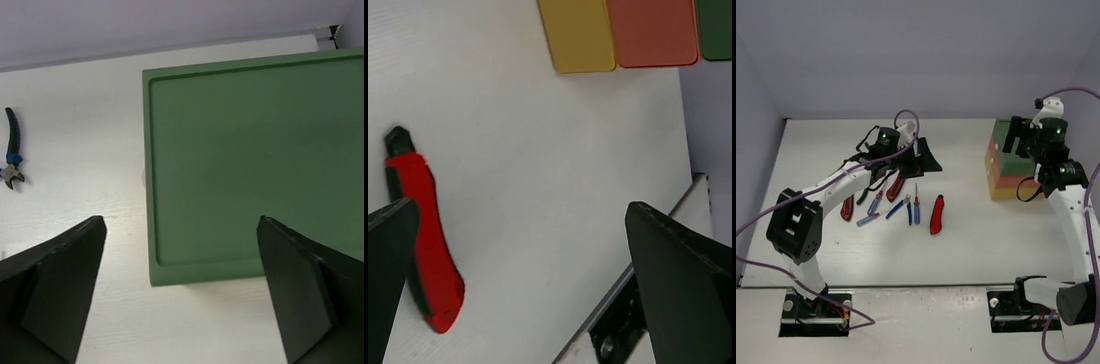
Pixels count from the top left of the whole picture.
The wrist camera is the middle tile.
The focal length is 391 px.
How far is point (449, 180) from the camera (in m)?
0.310
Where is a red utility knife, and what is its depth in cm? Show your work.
Pixel: (426, 238)
Opposite edges: (392, 129), (449, 328)
Size in pixels = √((449 − 392)² + (328 − 129)²) = 207 px
Real size ≈ 15.8 cm
Depth = focal length × real size ÷ size in pixels = 391 × 15.8 ÷ 207 = 29.8 cm
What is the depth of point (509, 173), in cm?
35.7
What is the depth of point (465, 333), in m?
0.338
